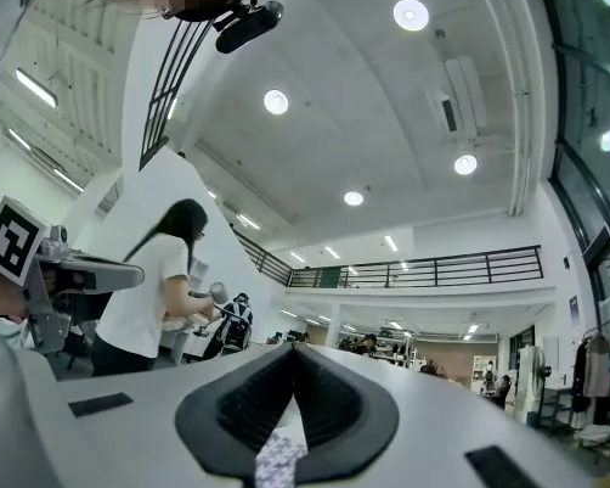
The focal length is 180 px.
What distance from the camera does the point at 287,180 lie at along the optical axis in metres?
4.86

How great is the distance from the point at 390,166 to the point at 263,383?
4.57 m

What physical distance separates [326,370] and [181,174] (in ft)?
13.11

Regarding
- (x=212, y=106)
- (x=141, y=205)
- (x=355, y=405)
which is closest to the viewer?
(x=355, y=405)

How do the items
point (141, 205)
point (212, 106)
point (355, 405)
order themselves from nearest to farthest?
point (355, 405) → point (141, 205) → point (212, 106)

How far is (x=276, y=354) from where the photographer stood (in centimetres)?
8.8

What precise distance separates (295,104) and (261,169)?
1975 mm

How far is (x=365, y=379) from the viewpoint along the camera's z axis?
0.215ft

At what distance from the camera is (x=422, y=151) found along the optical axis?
10.756 ft

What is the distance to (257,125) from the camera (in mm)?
3660

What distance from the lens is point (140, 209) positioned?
7.752 ft

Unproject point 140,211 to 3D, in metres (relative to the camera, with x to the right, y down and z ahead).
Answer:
(-2.671, -0.594, 2.365)

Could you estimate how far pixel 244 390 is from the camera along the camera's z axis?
2.43 inches

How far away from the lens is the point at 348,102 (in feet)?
9.68

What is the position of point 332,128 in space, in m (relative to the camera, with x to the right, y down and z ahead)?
(0.568, -2.360, 3.449)

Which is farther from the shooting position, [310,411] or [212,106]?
[212,106]

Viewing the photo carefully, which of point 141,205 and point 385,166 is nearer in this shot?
point 141,205

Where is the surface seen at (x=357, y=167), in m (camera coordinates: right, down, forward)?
(1.221, -1.777, 4.055)

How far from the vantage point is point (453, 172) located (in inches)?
130.95

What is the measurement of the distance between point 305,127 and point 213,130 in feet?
7.42

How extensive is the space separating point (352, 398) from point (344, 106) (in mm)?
4035

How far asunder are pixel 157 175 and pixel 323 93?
332.8 centimetres
